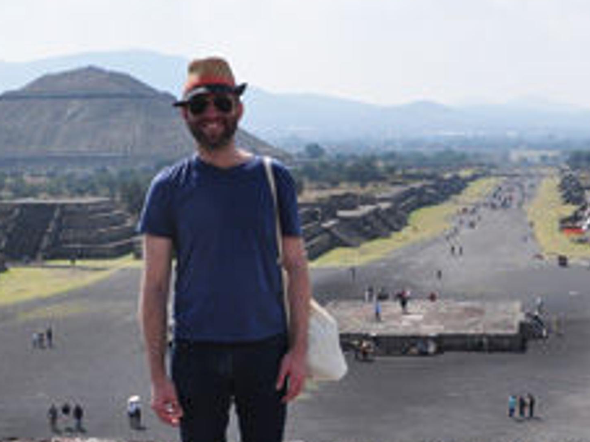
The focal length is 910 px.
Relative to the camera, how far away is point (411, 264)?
55653mm

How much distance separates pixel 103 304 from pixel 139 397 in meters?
18.5

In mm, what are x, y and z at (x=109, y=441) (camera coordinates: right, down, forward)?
(-1384, 1711, 7396)

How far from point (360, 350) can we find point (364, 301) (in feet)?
32.9

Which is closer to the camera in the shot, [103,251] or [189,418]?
[189,418]

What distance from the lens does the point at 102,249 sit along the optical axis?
66.7 metres

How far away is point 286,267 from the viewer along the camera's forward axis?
390cm

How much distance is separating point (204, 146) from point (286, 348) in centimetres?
90

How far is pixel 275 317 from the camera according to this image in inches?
149

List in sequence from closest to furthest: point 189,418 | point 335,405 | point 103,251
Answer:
point 189,418 < point 335,405 < point 103,251

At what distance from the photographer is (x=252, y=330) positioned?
12.3 ft

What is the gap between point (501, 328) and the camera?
3164 cm

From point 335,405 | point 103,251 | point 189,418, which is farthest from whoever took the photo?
point 103,251

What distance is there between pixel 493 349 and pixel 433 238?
137 feet

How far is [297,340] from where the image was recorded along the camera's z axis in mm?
3837

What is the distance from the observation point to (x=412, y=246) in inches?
2628

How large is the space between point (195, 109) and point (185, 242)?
55cm

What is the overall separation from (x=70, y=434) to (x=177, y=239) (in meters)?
20.6

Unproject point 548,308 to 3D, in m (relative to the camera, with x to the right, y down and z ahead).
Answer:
(10.96, 3.79, 38.31)

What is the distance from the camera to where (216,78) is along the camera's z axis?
12.7 ft

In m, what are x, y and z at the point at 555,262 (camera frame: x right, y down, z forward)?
(15.89, 2.56, 53.97)

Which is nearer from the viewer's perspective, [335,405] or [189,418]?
[189,418]
